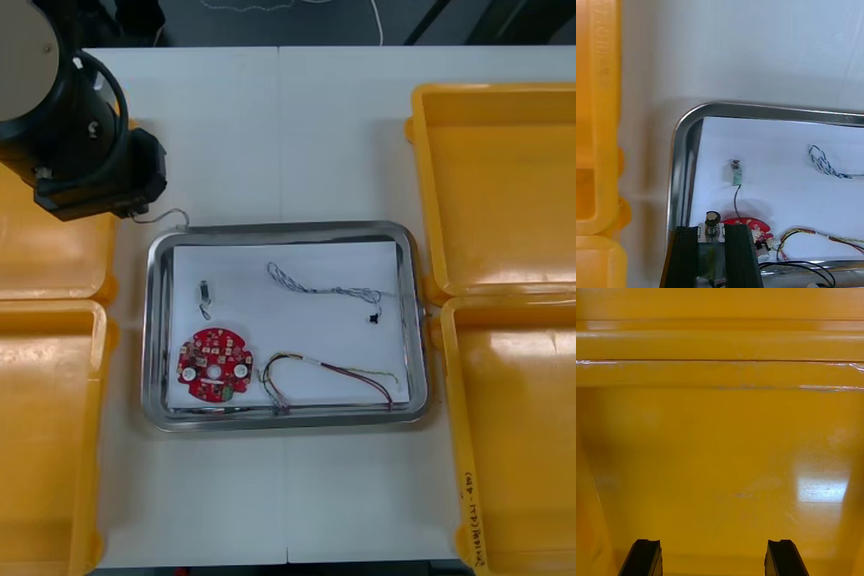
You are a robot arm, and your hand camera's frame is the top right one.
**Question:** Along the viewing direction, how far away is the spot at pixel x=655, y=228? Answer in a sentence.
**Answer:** The scene depth at the spot at pixel x=655, y=228 is 0.282 metres.

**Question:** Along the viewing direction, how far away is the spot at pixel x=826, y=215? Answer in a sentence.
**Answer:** The scene depth at the spot at pixel x=826, y=215 is 0.319 metres.

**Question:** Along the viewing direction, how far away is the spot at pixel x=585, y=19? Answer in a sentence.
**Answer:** The scene depth at the spot at pixel x=585, y=19 is 0.178 metres.

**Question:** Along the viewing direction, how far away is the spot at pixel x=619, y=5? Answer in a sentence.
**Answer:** The scene depth at the spot at pixel x=619, y=5 is 0.126 metres.

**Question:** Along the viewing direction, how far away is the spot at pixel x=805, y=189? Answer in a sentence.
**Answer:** The scene depth at the spot at pixel x=805, y=189 is 0.294 metres.

